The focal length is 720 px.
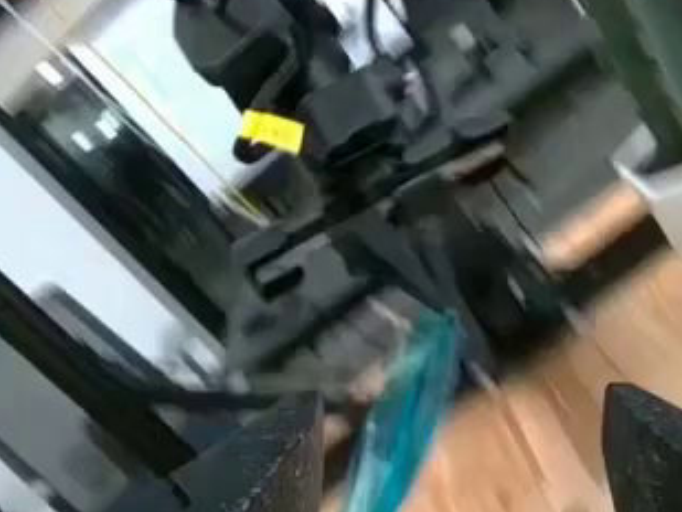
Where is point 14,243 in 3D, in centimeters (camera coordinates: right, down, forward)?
(-155.5, -5.2, 355.1)

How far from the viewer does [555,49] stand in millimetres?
1028

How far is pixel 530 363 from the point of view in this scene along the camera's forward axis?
0.698m

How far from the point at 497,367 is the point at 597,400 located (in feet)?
0.489

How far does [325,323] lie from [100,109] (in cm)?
291.8

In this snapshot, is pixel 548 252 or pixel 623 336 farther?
pixel 548 252

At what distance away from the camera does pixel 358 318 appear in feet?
3.668

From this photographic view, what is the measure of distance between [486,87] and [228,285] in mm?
3088

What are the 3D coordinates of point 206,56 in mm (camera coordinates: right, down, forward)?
(-73, -110, 409)

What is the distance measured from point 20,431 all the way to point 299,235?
2.112 m

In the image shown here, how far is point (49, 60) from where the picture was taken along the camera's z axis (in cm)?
360.7

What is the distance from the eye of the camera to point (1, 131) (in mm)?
3701

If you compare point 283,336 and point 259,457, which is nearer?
point 259,457

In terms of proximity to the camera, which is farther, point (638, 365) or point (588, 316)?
point (588, 316)

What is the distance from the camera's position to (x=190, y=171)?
147.19 inches

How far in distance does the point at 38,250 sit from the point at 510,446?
3.397 m

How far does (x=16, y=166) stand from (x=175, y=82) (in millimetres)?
900

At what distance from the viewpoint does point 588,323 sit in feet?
2.249

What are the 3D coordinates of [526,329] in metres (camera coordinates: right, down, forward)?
(0.192, 0.077, 0.721)

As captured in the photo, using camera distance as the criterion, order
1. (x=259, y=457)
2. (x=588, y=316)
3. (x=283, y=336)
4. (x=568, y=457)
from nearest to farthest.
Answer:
(x=259, y=457) < (x=568, y=457) < (x=588, y=316) < (x=283, y=336)

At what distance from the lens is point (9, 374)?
226.1 centimetres

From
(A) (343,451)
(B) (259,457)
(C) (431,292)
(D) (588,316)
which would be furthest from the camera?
(A) (343,451)

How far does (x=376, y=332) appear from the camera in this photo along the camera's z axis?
3.408 ft
